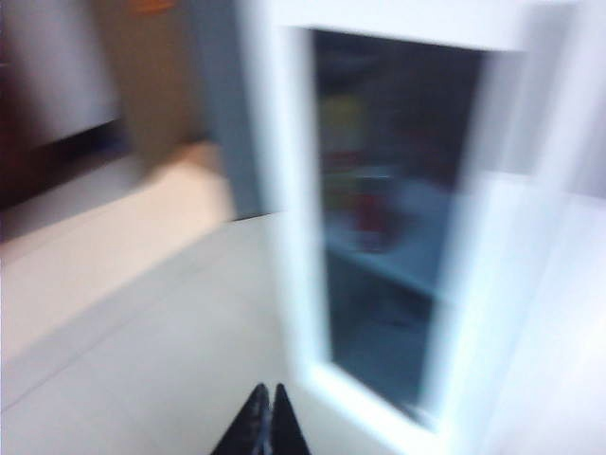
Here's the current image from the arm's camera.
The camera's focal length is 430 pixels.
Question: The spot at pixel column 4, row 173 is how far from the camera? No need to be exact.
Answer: I'd say 1.86 m.

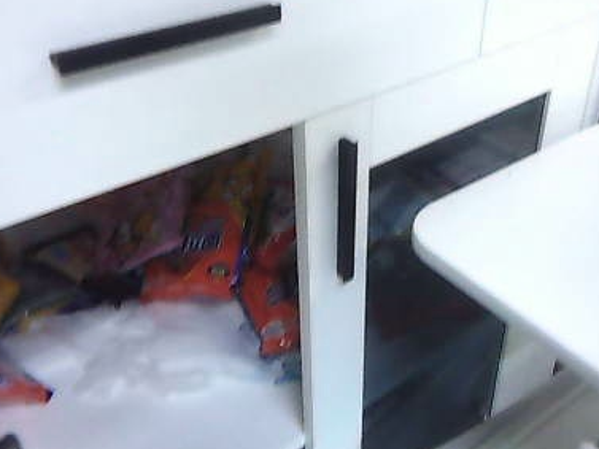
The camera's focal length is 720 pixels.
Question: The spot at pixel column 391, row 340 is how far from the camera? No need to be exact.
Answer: I'd say 0.80 m.

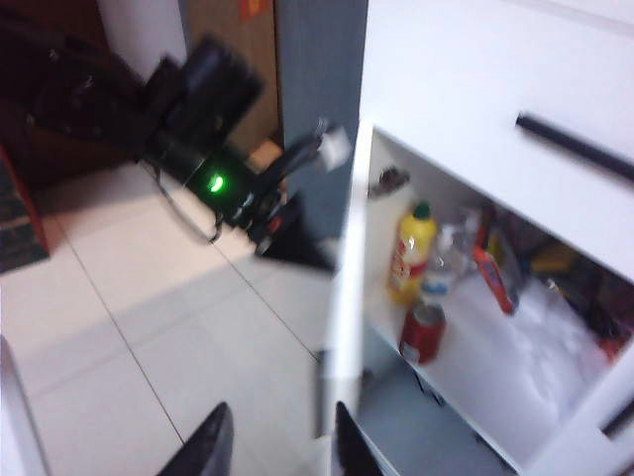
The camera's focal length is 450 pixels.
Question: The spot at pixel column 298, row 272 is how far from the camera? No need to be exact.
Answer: I'd say 1.66 m.

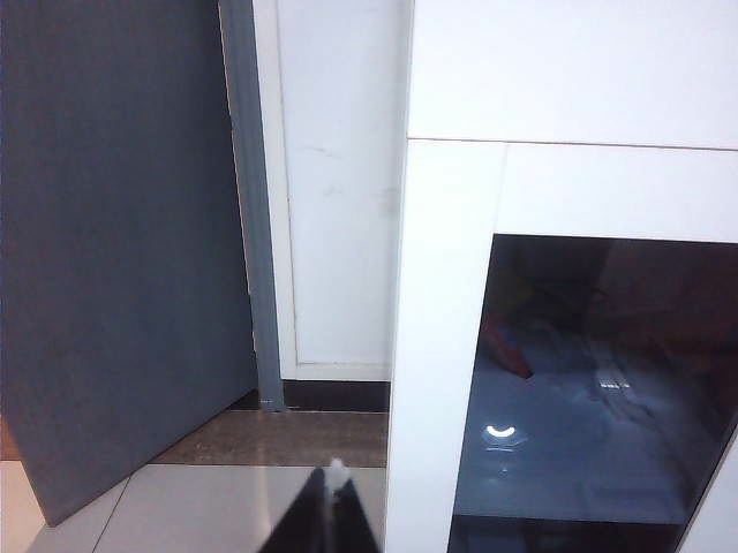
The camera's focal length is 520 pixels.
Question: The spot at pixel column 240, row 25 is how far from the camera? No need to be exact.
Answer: I'd say 0.82 m.

